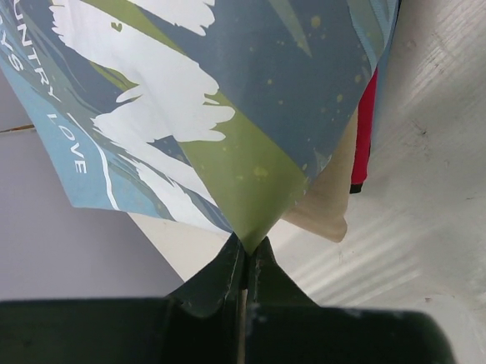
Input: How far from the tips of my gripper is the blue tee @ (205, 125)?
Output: 6.0 cm
